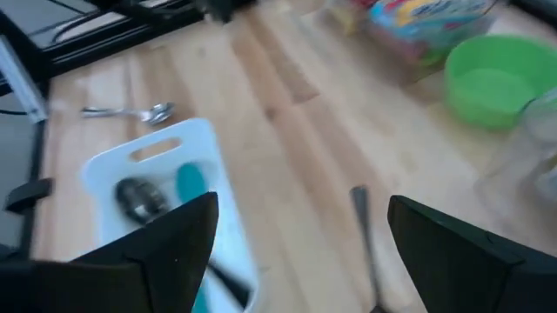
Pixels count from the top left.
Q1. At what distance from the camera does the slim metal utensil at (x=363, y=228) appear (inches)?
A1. roughly 11.3 inches

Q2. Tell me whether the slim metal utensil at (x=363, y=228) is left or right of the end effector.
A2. right

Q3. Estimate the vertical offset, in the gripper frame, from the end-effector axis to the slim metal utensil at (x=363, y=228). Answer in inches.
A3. 4.5 inches down

